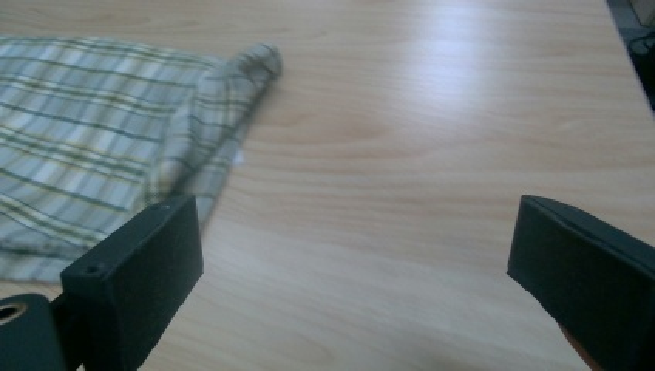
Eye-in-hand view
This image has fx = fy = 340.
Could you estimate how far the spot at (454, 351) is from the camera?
13.0cm.
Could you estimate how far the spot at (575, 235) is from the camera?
6.7cm.
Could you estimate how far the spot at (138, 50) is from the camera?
23.6cm.
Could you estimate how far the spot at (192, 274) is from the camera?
8.2cm.
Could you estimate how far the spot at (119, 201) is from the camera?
17.8cm.
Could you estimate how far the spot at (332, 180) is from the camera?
18.3cm.
